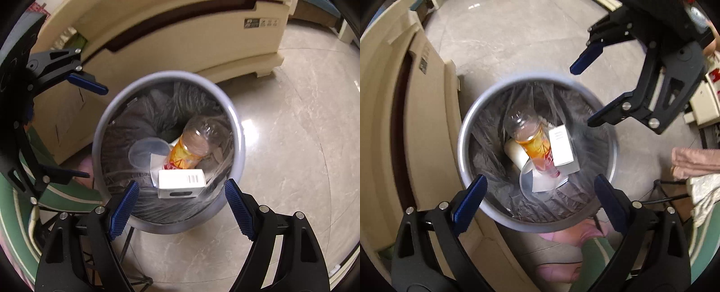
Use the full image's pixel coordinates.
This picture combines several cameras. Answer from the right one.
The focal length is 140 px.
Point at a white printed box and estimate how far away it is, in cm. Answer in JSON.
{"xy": [562, 148], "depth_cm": 28.4}
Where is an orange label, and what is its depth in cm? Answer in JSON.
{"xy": [531, 139], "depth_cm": 26.5}
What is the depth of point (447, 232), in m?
0.05
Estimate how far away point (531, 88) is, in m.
0.22
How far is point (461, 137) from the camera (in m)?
0.18
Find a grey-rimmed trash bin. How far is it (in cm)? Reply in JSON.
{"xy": [461, 143], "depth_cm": 17.8}
